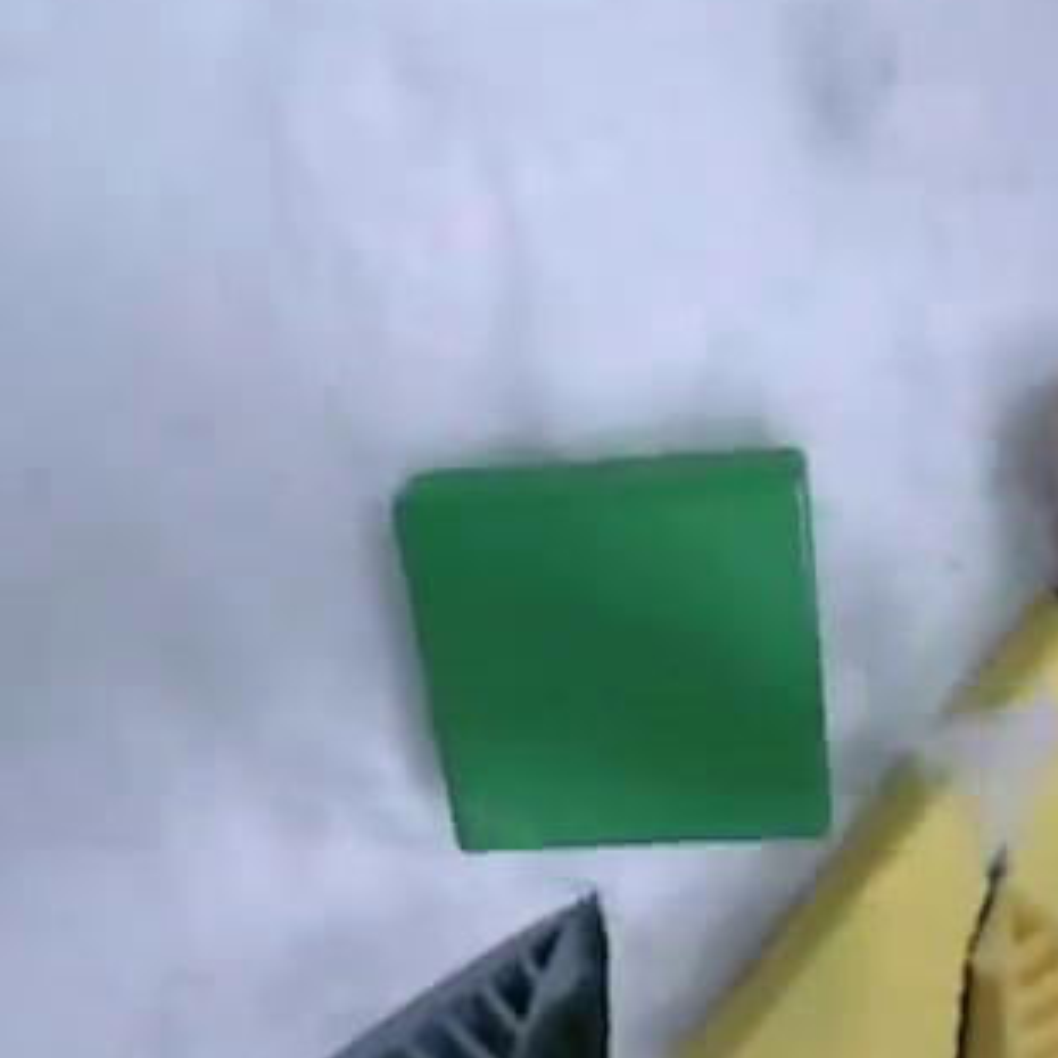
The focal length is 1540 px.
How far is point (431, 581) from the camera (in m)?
0.137
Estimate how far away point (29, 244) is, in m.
0.131
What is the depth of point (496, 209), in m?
0.129
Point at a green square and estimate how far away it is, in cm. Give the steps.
Pixel: (619, 619)
Edge pixels: (423, 666), (818, 640)
Size in pixels = √((818 - 423)² + (666 - 640)²) = 396 px
True size ≈ 3.6 cm
Depth = focal length × true size / size in pixels = 1540 × 3.6 / 396 = 14.0 cm
